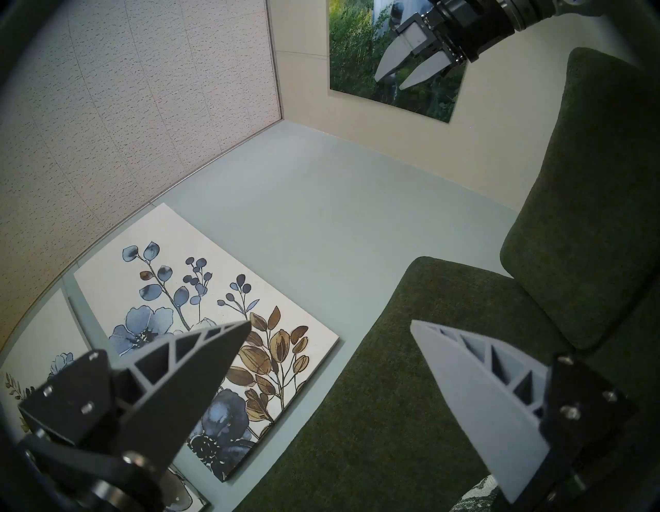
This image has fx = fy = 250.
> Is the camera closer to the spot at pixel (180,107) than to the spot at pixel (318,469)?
no
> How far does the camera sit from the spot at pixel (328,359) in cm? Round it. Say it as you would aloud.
ninety centimetres
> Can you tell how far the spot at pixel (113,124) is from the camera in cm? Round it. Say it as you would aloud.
one hundred five centimetres
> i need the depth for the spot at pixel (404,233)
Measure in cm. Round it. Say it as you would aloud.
one hundred twenty-six centimetres
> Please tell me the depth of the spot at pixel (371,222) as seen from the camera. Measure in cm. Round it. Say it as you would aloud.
one hundred thirty-one centimetres
